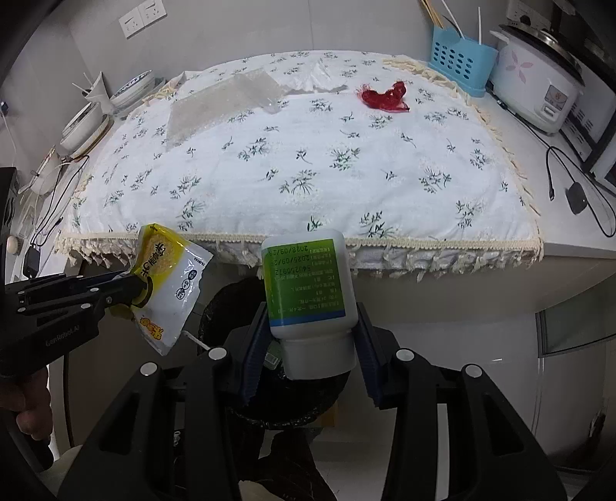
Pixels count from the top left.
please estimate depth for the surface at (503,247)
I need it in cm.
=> Depth: 20.9 centimetres.
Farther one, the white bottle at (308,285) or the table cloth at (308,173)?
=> Probably the table cloth.
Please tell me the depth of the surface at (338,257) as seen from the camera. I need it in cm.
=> About 10.5 centimetres.
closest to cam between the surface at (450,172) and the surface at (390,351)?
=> Going with the surface at (390,351).
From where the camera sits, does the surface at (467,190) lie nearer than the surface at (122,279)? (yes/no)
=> No
